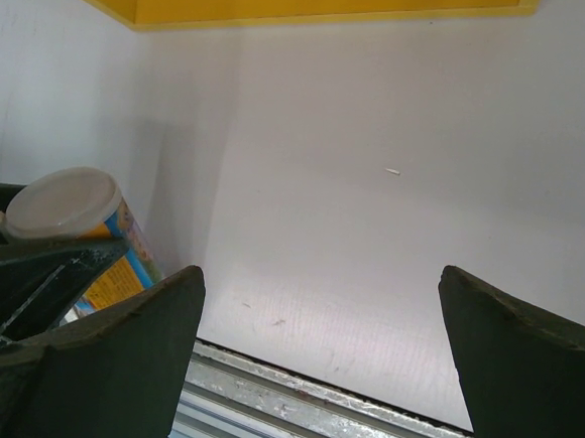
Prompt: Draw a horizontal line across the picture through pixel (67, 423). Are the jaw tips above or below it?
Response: above

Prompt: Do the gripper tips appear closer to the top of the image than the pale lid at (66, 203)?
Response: no

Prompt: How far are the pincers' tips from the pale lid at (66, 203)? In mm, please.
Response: 184 mm

